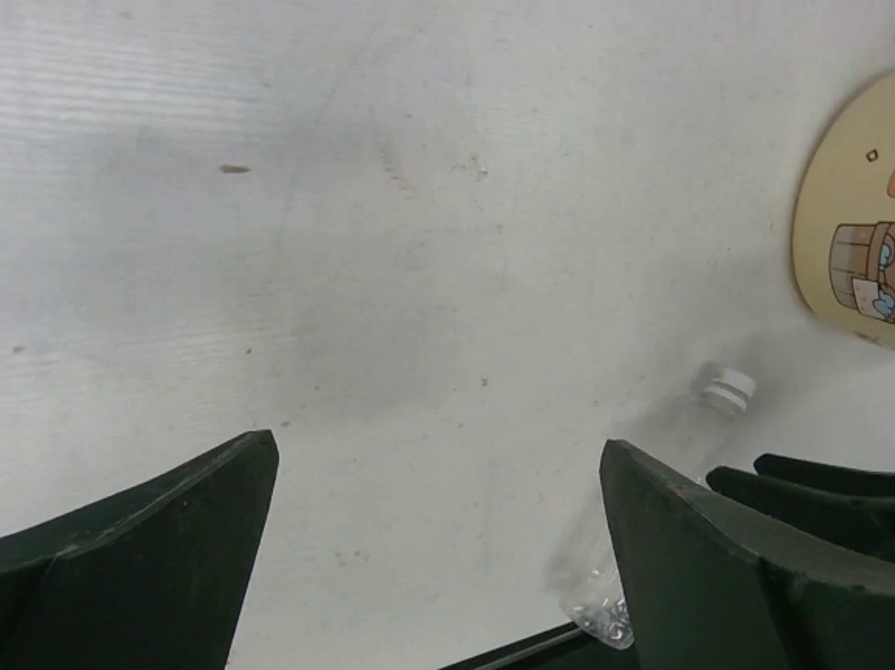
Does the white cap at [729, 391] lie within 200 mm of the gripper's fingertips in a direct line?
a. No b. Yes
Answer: a
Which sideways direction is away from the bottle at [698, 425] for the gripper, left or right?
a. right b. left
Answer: b
